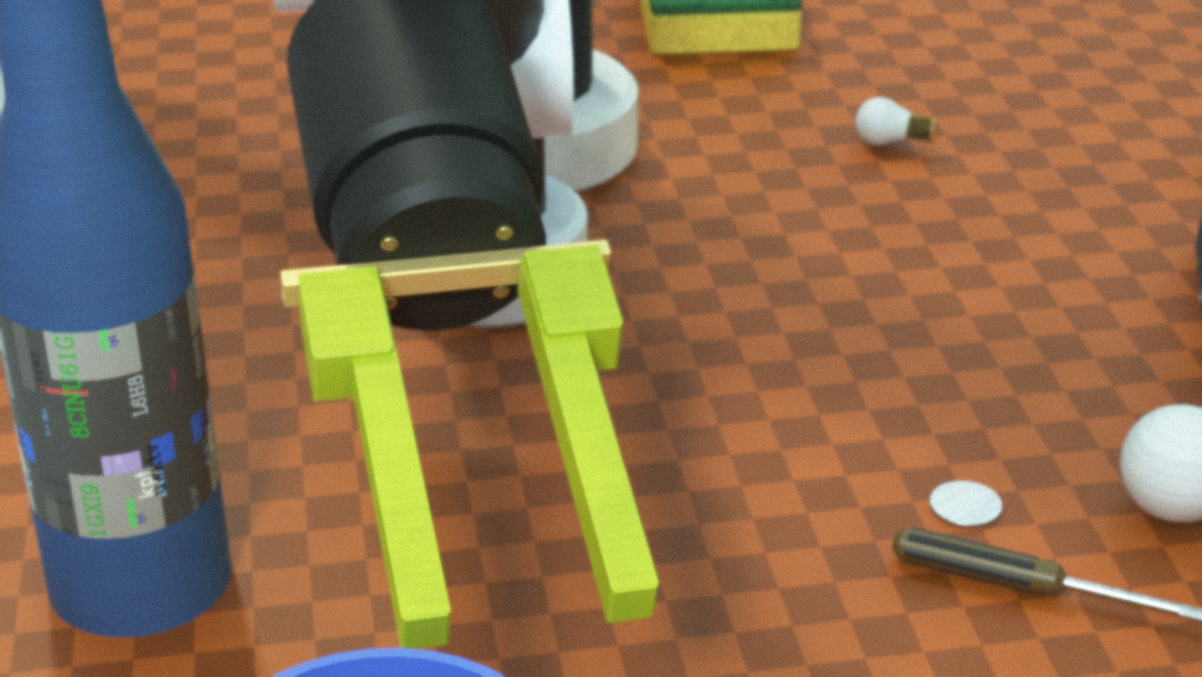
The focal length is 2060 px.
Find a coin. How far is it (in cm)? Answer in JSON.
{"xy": [965, 504], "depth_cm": 71.1}
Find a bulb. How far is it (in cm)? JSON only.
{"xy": [892, 124], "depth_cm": 92.7}
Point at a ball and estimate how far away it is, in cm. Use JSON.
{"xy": [1166, 463], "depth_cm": 68.3}
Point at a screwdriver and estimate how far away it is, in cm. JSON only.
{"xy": [1013, 570], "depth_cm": 67.0}
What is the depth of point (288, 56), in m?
0.665
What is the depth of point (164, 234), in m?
0.597
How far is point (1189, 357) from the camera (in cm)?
79.1
